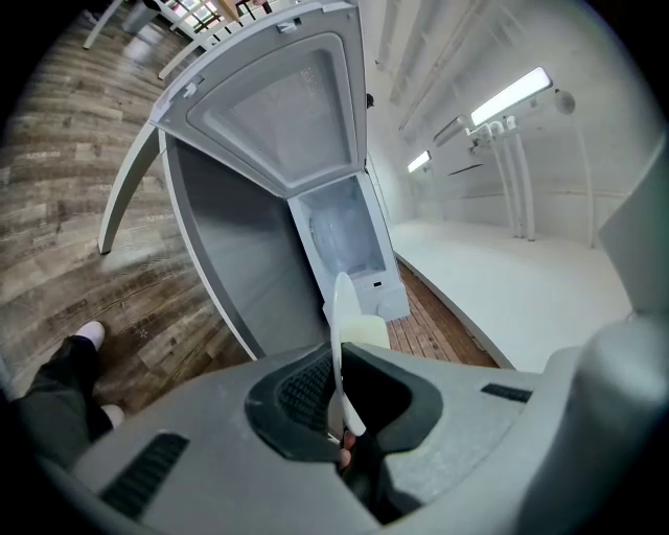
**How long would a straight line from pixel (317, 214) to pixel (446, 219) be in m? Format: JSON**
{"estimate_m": 3.797}

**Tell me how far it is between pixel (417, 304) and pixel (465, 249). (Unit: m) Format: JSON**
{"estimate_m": 1.015}

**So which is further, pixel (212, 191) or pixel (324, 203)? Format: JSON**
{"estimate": "pixel (324, 203)"}

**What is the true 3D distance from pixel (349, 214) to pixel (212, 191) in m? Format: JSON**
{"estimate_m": 0.557}

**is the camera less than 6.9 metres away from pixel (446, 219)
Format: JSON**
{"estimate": true}

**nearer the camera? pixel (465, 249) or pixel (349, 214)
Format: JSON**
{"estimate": "pixel (349, 214)"}

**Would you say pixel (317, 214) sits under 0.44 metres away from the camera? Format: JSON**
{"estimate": false}

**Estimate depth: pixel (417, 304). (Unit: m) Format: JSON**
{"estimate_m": 1.243}

